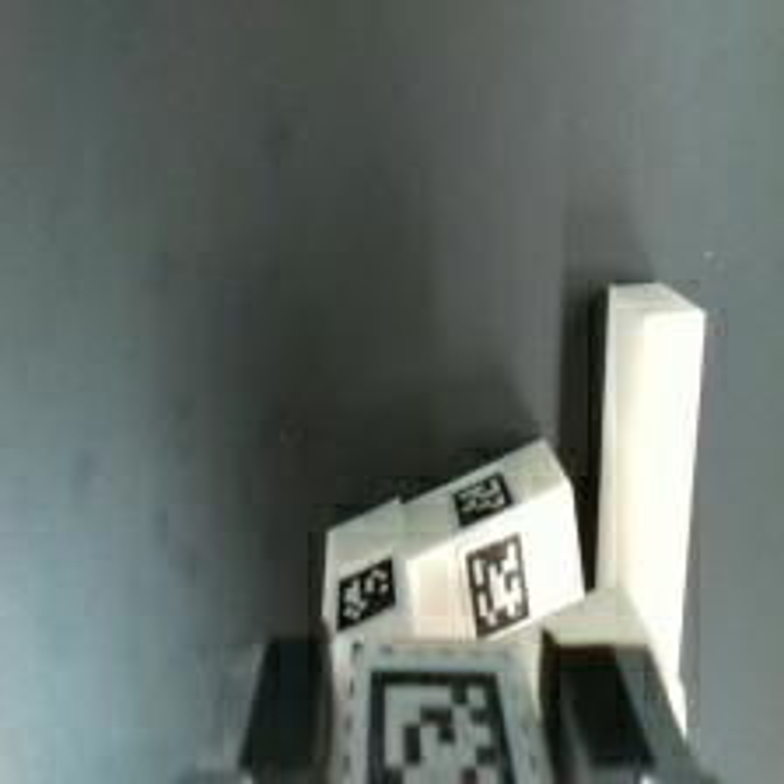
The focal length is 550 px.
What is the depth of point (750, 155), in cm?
21.3
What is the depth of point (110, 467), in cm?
21.7
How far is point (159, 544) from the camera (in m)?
0.22
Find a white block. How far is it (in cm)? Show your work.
Location: (656, 337)
Edge pixels: (603, 476), (690, 483)
Span in the image = √((690 - 603)² + (483 - 476)²) = 87 px
Physical span ≈ 3.2 cm
Distance = focal length × physical span / span in the image = 550 × 3.2 / 87 = 20.2 cm
